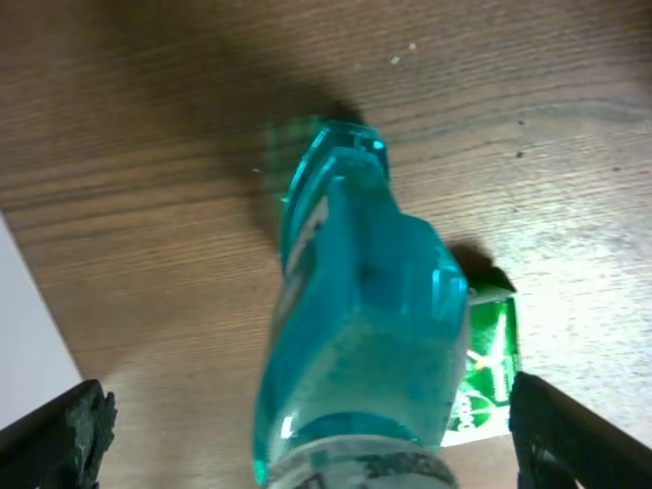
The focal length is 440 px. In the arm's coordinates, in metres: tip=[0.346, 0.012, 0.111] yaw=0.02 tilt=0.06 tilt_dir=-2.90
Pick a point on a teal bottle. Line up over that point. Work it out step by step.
Teal bottle: at (360, 381)
Spot straight below the gripper: (291, 405)
Offset right in the image ≈ 0.012 m
Offset up in the image ≈ 0.022 m
Image right, in the arm's axes = (cos(yaw), sin(yaw)) = (cos(0.02), sin(0.02)) = (1.000, 0.020)
Image up, in the arm's axes = (-sin(yaw), cos(yaw)) = (-0.020, 1.000)
Move = offset right × image right + offset up × image up = 0.012 × (1.000, 0.020) + 0.022 × (-0.020, 1.000) = (0.012, 0.022) m
Goal = tip + move = (0.346, 0.012) + (0.012, 0.022) = (0.358, 0.034) m
Distance to move = √(0.012² + 0.022²) = 0.025 m
Lined up before moving (within 0.02 m)? 0.025 ≥ 0.02, so no
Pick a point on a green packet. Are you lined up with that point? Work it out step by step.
Green packet: at (481, 406)
Spot straight below the gripper: (291, 405)
Offset right in the image ≈ 0.087 m
Offset up in the image ≈ -0.091 m
Image right, in the arm's axes = (cos(yaw), sin(yaw)) = (cos(0.02), sin(0.02)) = (1.000, 0.020)
Image up, in the arm's axes = (-sin(yaw), cos(yaw)) = (-0.020, 1.000)
Move = offset right × image right + offset up × image up = 0.087 × (1.000, 0.020) + (-0.091) × (-0.020, 1.000) = (0.089, -0.089) m
Goal = tip + move = (0.346, 0.012) + (0.089, -0.089) = (0.435, -0.077) m
Distance to move = √(0.089² + (-0.089)²) = 0.126 m
Lined up (within 0.02 m)? 0.126 ≥ 0.02, so no
